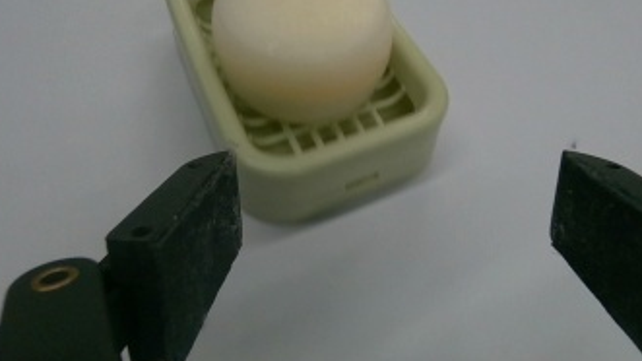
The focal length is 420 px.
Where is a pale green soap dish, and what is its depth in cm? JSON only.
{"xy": [309, 167], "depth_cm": 13.4}
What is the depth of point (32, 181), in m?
0.151
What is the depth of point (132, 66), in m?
0.189
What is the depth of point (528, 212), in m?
0.165
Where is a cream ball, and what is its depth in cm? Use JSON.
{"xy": [301, 12], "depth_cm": 14.6}
